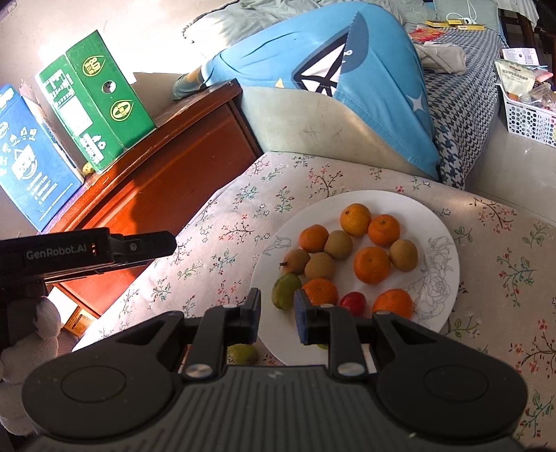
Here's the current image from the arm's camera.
> Using depth, how far is the spot at pixel <479, 218> from the spot at pixel <218, 109>? In m, please. Round it. Return JSON.
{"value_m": 0.42}
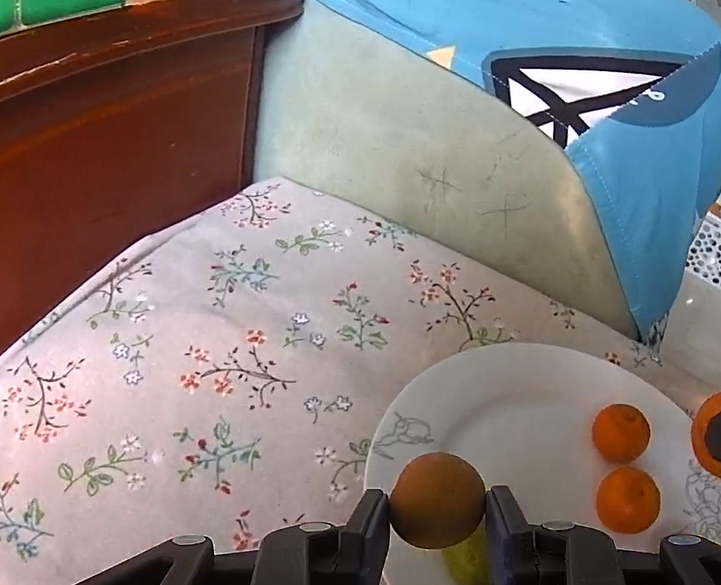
> Using depth, how far is the spot at pixel <430, 423> from the spot at pixel <284, 577>? In m, please. Round it. Return JSON.
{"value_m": 0.20}
